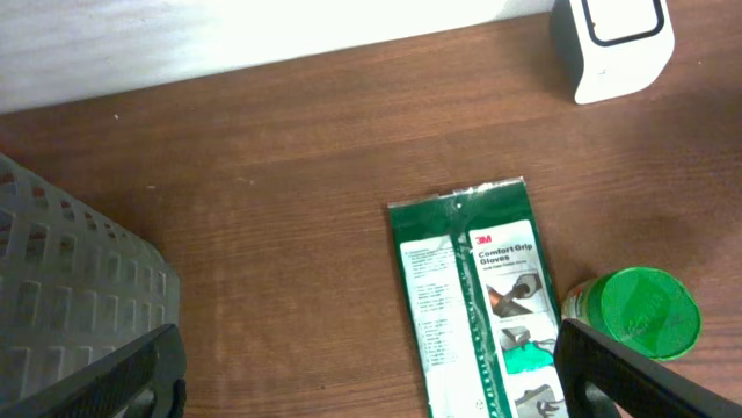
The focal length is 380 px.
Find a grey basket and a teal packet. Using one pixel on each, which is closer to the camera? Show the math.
Grey basket: pixel (91, 283), depth ≈ 25.9 cm
Teal packet: pixel (467, 245), depth ≈ 37.2 cm
Compare the depths: 25.9 < 37.2
Answer: grey basket
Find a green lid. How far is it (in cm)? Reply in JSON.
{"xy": [642, 308], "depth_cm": 27.2}
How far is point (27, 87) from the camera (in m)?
0.489
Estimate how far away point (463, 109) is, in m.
0.440
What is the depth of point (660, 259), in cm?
35.9
